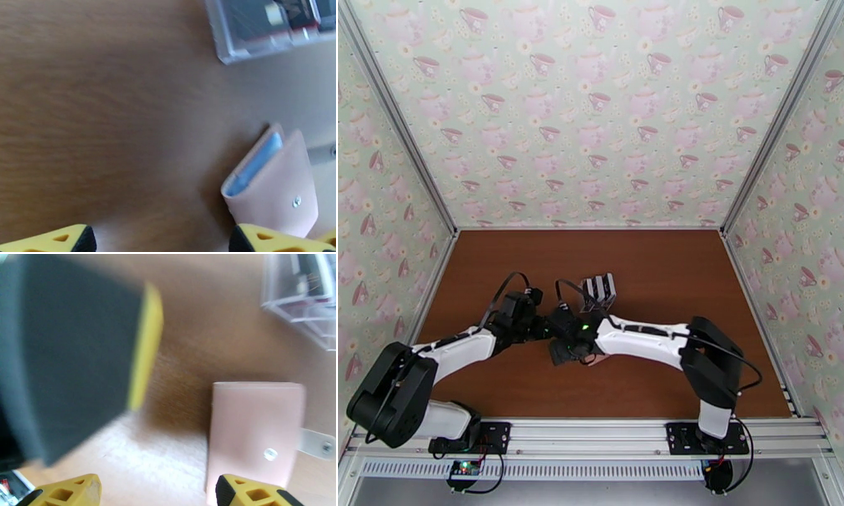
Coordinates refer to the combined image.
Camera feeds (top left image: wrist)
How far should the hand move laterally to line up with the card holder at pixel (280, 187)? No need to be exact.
Probably 3 inches to the right.
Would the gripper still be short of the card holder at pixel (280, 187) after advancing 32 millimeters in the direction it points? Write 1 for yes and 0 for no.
1
